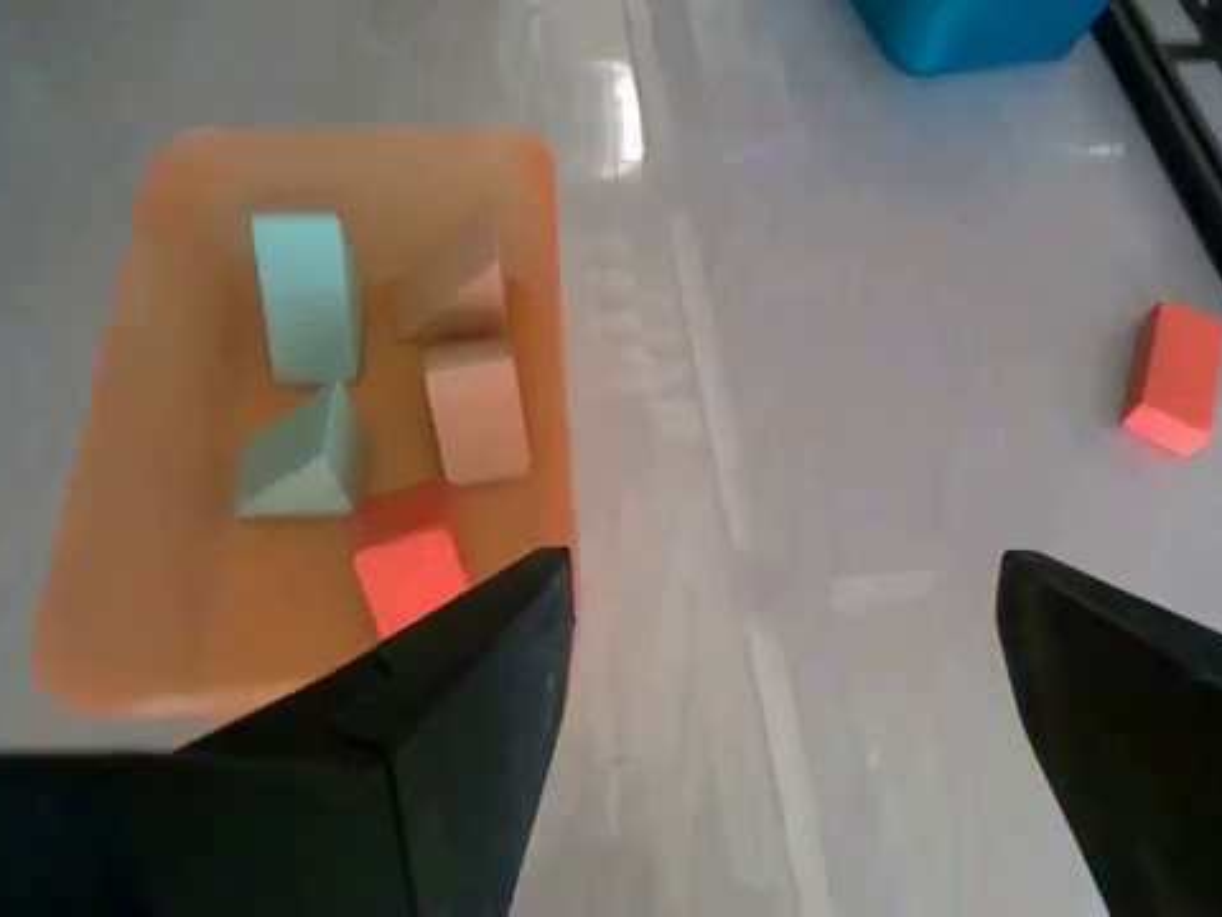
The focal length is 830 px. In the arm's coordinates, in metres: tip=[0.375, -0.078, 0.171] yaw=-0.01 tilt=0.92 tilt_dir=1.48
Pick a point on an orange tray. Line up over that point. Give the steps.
Orange tray: pixel (202, 602)
Where the gripper would land: (678, 813)
Gap right in the picture ≈ -0.153 m
Gap up in the picture ≈ 0.057 m
Picture right, in the arm's axes = (cos(yaw), sin(yaw)) = (cos(-0.01), sin(-0.01)) = (1.000, -0.010)
Picture up, in the arm's axes = (-sin(yaw), cos(yaw)) = (0.010, 1.000)
Move = gap right × picture right + gap up × picture up = -0.153 × (1.000, -0.010) + 0.057 × (0.010, 1.000) = (-0.152, 0.059) m
Goal = tip + move = (0.375, -0.078) + (-0.152, 0.059) = (0.223, -0.019) m
Length of the move = √((-0.152)² + 0.059²) = 0.163 m
Lined up to begin with (within 0.02 m)? 0.163 ≥ 0.02, so no
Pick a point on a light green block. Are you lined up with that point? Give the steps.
Light green block: pixel (304, 255)
Where the gripper would land: (678, 813)
Gap right in the picture ≈ -0.137 m
Gap up in the picture ≈ 0.170 m
Picture right, in the arm's axes = (cos(yaw), sin(yaw)) = (cos(-0.01), sin(-0.01)) = (1.000, -0.010)
Picture up, in the arm's axes = (-sin(yaw), cos(yaw)) = (0.010, 1.000)
Move = gap right × picture right + gap up × picture up = -0.137 × (1.000, -0.010) + 0.170 × (0.010, 1.000) = (-0.135, 0.171) m
Goal = tip + move = (0.375, -0.078) + (-0.135, 0.171) = (0.240, 0.093) m
Length of the move = √((-0.135)² + 0.171²) = 0.218 m
Lined up (within 0.02 m)? 0.218 ≥ 0.02, so no
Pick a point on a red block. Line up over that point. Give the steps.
Red block: pixel (406, 561)
Where the gripper would land: (678, 813)
Gap right in the picture ≈ -0.086 m
Gap up in the picture ≈ 0.064 m
Picture right, in the arm's axes = (cos(yaw), sin(yaw)) = (cos(-0.01), sin(-0.01)) = (1.000, -0.010)
Picture up, in the arm's axes = (-sin(yaw), cos(yaw)) = (0.010, 1.000)
Move = gap right × picture right + gap up × picture up = -0.086 × (1.000, -0.010) + 0.064 × (0.010, 1.000) = (-0.085, 0.065) m
Goal = tip + move = (0.375, -0.078) + (-0.085, 0.065) = (0.290, -0.013) m
Length of the move = √((-0.085)² + 0.065²) = 0.107 m
Lined up to begin with (within 0.02 m)? 0.107 ≥ 0.02, so no
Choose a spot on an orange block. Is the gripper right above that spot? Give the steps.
Orange block: pixel (1174, 390)
Where the gripper would land: (678, 813)
Gap right in the picture ≈ 0.193 m
Gap up in the picture ≈ 0.155 m
Picture right, in the arm's axes = (cos(yaw), sin(yaw)) = (cos(-0.01), sin(-0.01)) = (1.000, -0.010)
Picture up, in the arm's axes = (-sin(yaw), cos(yaw)) = (0.010, 1.000)
Move = gap right × picture right + gap up × picture up = 0.193 × (1.000, -0.010) + 0.155 × (0.010, 1.000) = (0.195, 0.153) m
Goal = tip + move = (0.375, -0.078) + (0.195, 0.153) = (0.570, 0.075) m
Length of the move = √(0.195² + 0.153²) = 0.248 m
Lined up (within 0.02 m)? 0.248 ≥ 0.02, so no
